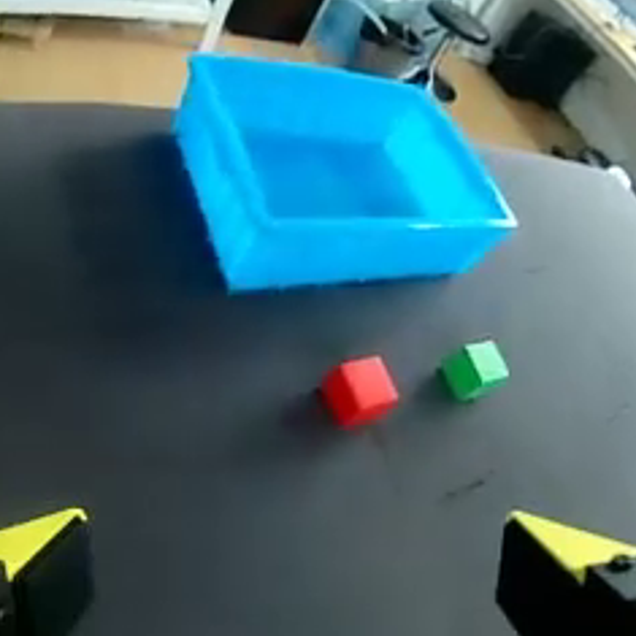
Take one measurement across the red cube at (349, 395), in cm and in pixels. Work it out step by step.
Real size ≈ 4.3 cm
Endpoints: (326, 407), (392, 375)
Size in pixels = √((392 − 326)² + (407 − 375)²) = 73 px
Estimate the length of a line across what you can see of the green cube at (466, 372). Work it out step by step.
Real size ≈ 4.6 cm
Endpoints: (444, 384), (502, 355)
Size in pixels = √((502 − 444)² + (384 − 355)²) = 65 px
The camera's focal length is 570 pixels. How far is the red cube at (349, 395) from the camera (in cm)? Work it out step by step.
Distance = focal length × real size ÷ size in pixels = 570 × 4.3 ÷ 73 = 33.6 cm
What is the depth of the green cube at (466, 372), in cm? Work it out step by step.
Distance = focal length × real size ÷ size in pixels = 570 × 4.6 ÷ 65 = 40.3 cm
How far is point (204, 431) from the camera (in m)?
0.30
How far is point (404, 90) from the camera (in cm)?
47.1
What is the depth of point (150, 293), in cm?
33.7
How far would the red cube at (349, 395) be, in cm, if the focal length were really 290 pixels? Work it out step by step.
Distance = focal length × real size ÷ size in pixels = 290 × 4.3 ÷ 73 = 17.1 cm
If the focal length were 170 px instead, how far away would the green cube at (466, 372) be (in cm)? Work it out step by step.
Distance = focal length × real size ÷ size in pixels = 170 × 4.6 ÷ 65 = 12.0 cm
